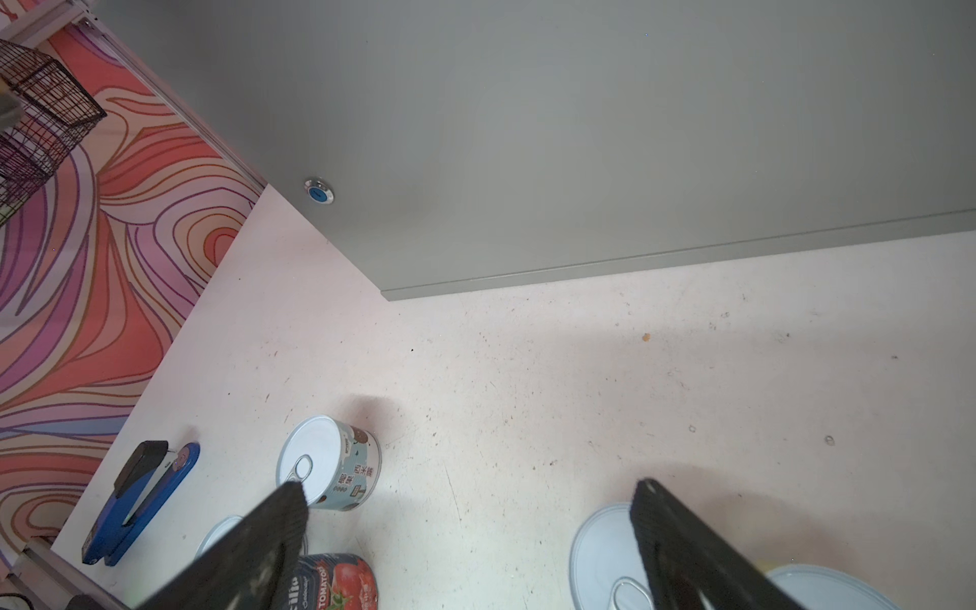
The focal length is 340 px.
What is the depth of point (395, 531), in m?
0.31
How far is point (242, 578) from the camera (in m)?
0.06
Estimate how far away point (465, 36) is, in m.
0.19
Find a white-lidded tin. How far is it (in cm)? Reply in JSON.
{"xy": [330, 456], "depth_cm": 30.6}
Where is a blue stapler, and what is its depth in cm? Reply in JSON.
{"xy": [120, 524], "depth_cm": 42.4}
